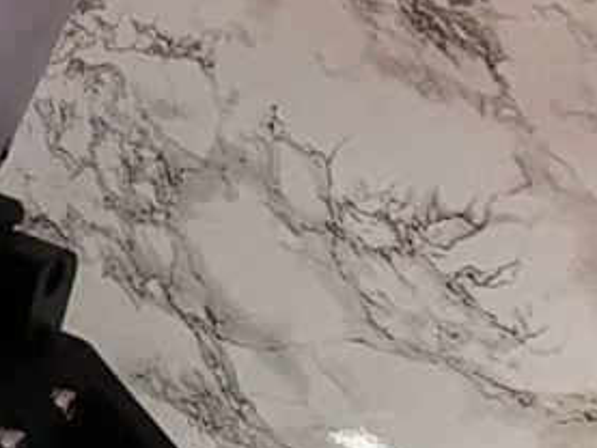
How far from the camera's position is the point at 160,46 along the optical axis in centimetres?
48.7

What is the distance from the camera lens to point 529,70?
33.0 cm

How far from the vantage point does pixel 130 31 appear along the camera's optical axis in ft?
1.683

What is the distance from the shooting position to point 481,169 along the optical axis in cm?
33.6

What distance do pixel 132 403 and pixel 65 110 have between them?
0.449 meters

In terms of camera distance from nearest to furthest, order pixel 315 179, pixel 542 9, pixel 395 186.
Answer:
pixel 542 9 → pixel 395 186 → pixel 315 179

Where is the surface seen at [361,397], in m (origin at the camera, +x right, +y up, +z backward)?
(0.031, -0.083, -0.351)

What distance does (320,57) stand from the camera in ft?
1.327

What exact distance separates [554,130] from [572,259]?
58mm

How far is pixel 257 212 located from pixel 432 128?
11.1 cm

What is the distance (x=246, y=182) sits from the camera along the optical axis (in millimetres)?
419

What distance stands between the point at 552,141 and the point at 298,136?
0.465 feet

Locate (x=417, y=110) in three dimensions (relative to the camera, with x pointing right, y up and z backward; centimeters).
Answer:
(5.8, 5.6, -36.2)

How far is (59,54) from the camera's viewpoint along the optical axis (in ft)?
1.853

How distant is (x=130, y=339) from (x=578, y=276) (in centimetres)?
27.7

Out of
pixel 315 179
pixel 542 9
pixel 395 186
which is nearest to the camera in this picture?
pixel 542 9

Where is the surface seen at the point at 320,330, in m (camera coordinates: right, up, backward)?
(0.011, -0.054, -0.372)

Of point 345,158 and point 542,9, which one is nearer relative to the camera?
point 542,9

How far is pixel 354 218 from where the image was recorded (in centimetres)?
37.3

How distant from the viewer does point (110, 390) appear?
13.7cm

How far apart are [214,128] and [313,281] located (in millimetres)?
122

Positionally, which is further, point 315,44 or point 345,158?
point 315,44

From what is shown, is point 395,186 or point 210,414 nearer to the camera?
point 395,186
